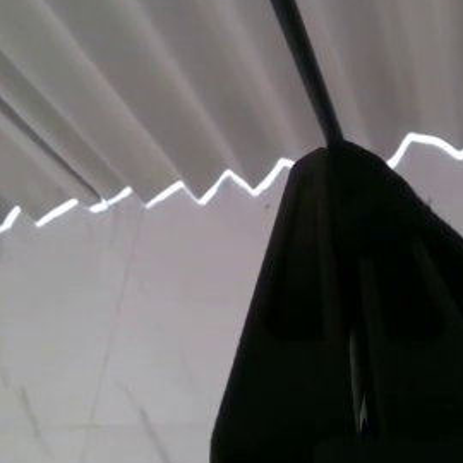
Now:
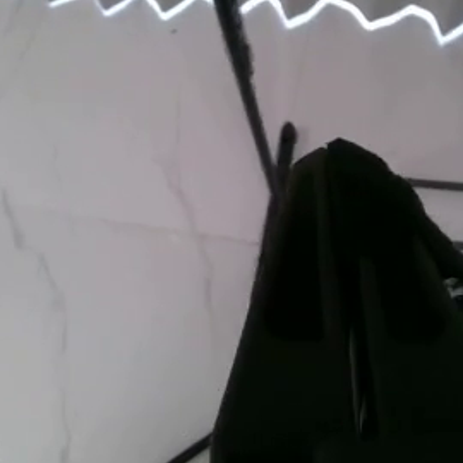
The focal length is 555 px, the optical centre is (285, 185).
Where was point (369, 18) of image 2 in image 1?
[457, 146]
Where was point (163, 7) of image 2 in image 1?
[252, 184]
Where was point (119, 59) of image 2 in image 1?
[222, 246]
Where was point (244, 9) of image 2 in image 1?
hidden
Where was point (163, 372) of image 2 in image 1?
out of view
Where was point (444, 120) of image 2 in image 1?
out of view
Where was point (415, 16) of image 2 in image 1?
out of view
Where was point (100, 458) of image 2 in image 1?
out of view
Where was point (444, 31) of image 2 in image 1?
out of view
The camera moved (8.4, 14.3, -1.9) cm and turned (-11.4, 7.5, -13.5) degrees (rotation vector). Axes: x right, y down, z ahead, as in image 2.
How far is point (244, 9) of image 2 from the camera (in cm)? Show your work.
Match in image 1: hidden, so can't triangulate
Estimated depth ~ 150.8 cm
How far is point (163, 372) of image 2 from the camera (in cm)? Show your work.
Match in image 1: out of view, so can't triangulate
Estimated depth ~ 111.2 cm
